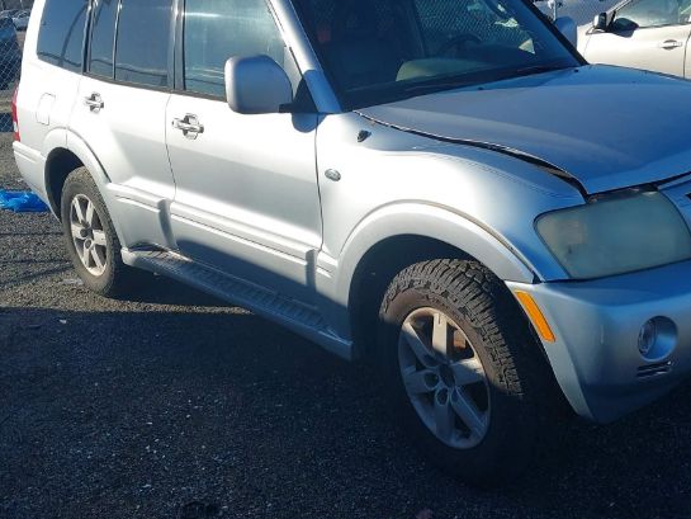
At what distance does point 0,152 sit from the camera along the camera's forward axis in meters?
11.6

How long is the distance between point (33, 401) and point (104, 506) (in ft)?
3.79

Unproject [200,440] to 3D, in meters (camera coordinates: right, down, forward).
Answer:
(-0.61, 0.76, 3.93)

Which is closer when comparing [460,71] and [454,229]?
[454,229]

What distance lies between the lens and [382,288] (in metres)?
3.59

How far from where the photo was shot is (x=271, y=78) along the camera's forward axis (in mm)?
3612

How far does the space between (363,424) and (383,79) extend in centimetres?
147

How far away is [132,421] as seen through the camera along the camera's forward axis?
4.16 meters

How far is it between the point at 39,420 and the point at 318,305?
1.45 metres

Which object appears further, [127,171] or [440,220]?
[127,171]

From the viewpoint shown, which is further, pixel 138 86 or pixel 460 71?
pixel 138 86

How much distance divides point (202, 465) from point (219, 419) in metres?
0.39

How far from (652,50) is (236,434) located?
5872 millimetres

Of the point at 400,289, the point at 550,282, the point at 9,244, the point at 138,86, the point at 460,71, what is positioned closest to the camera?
the point at 550,282

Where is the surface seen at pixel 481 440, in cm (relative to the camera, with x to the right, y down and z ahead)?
(47, 63, 322)

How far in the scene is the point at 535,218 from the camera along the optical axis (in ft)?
9.37

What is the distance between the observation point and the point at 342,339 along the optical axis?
3.70m

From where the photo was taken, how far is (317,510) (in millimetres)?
3335

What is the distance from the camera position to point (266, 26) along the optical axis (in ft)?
13.1

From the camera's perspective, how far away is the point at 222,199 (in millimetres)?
4234

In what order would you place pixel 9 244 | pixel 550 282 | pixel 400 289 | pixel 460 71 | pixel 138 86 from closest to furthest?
pixel 550 282 → pixel 400 289 → pixel 460 71 → pixel 138 86 → pixel 9 244

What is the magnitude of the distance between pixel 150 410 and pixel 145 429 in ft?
0.61

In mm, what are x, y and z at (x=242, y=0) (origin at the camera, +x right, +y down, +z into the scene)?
(-465, -1172, 4135)
